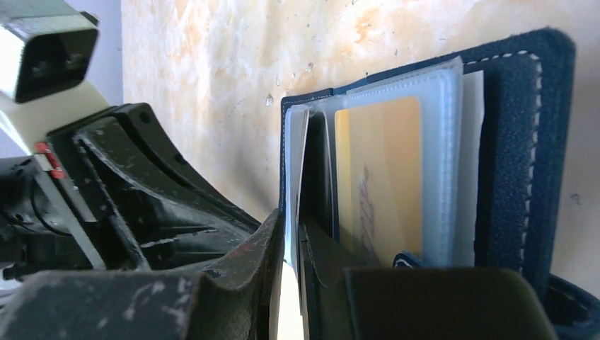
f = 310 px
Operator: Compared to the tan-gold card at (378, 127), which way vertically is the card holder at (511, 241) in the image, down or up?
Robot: down
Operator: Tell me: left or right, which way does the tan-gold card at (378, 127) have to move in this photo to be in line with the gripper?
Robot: left
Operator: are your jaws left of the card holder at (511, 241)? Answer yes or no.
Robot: yes
